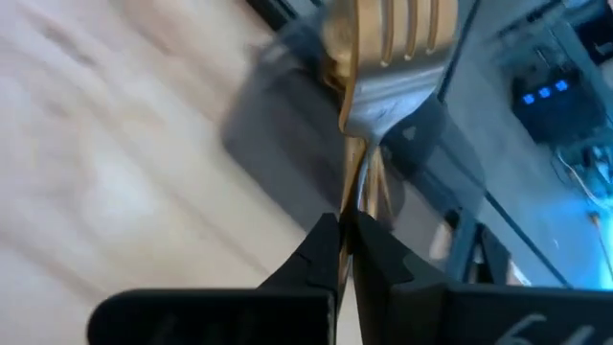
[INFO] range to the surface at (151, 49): 0.223 m
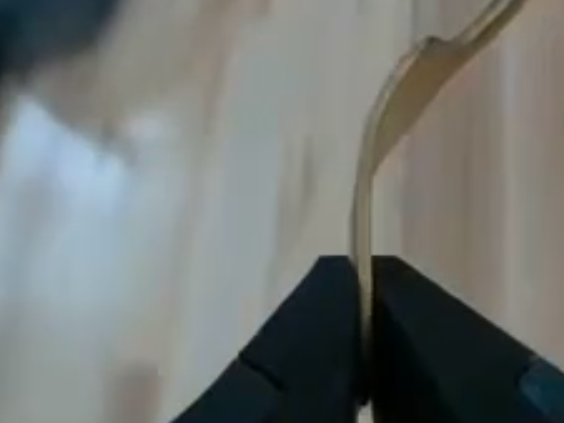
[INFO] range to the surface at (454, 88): 0.255 m
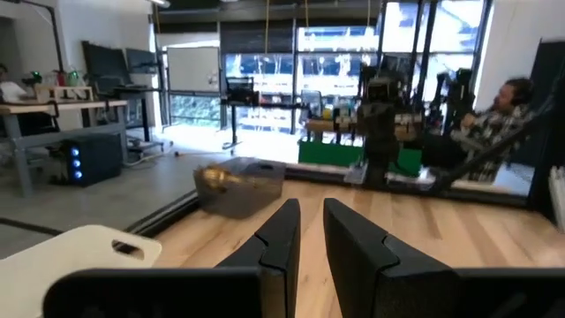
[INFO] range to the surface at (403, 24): 3.540 m
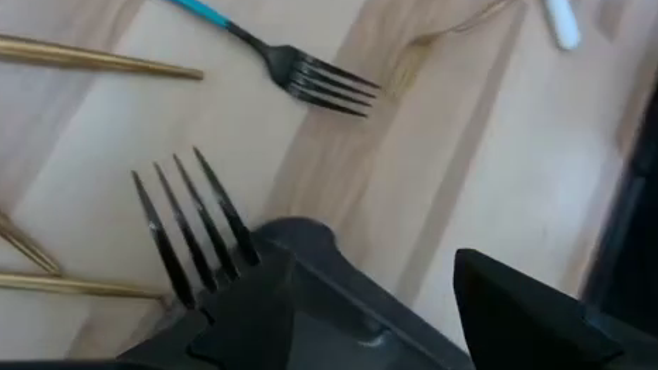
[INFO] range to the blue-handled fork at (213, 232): 0.212 m
